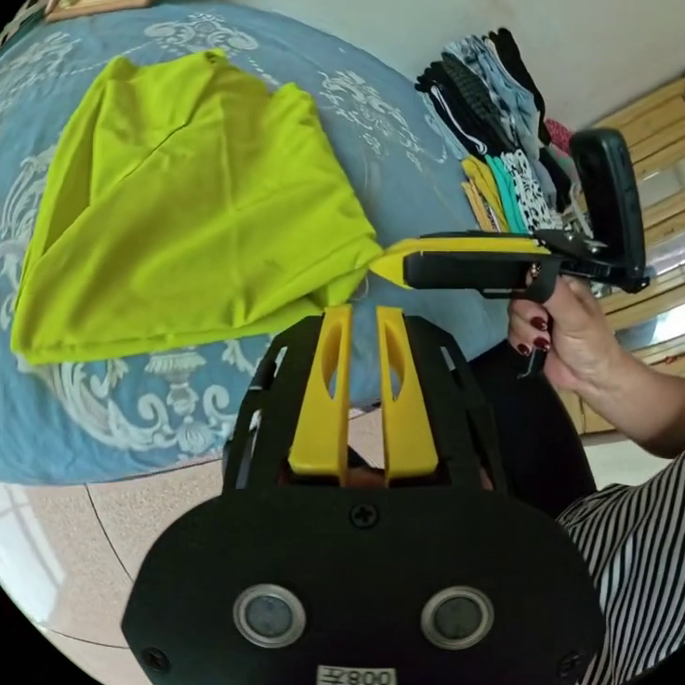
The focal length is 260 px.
Query: 2 inches: is the spot at column 394, row 484 farther than that from the camera?
Result: yes
Query: 14 inches: is the spot at column 177, row 391 farther than that from the camera?
Result: no
Query: 20 inches: is the spot at column 225, row 243 farther than that from the camera?
Result: no
Query: 4 inches: is the spot at column 230, row 311 farther than that from the camera?
Result: yes
